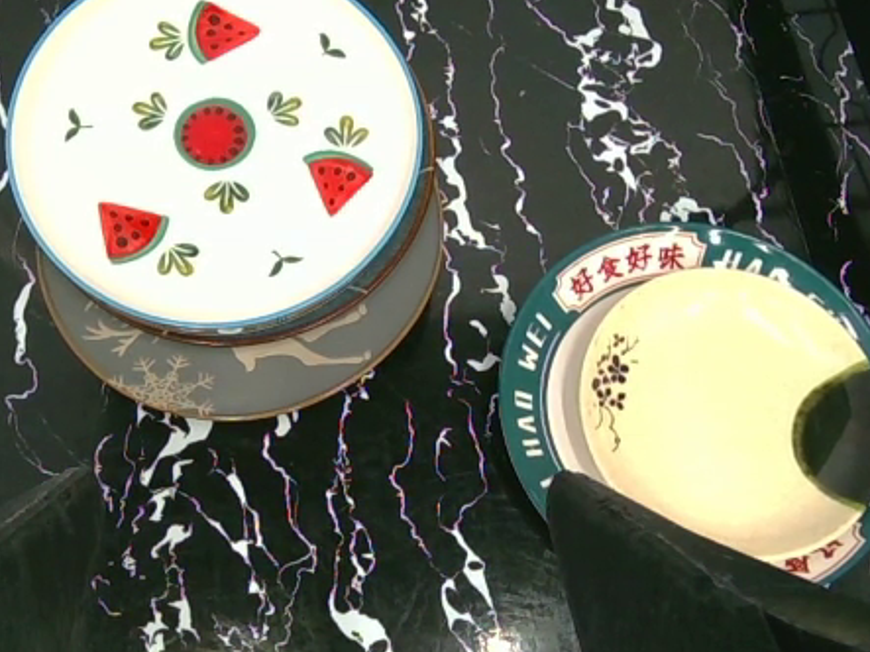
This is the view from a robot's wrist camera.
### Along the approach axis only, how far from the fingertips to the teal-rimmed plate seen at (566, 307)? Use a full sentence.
The forward offset of the teal-rimmed plate seen at (566, 307) from the gripper's fingertips along the approach axis is 21.4 cm.

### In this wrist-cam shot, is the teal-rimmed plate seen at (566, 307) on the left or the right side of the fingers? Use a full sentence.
To bring the tool in line with the teal-rimmed plate seen at (566, 307), nudge it right.

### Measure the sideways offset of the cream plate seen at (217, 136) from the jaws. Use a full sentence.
For the fingers to line up with the cream plate seen at (217, 136), the hand should shift 6.3 cm left.

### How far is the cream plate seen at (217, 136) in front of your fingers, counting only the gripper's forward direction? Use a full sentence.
The remaining forward travel before the fingers are even with the cream plate seen at (217, 136) is 27.2 cm.

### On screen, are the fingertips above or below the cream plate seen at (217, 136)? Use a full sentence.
The fingertips appear below the cream plate seen at (217, 136) in the picture.

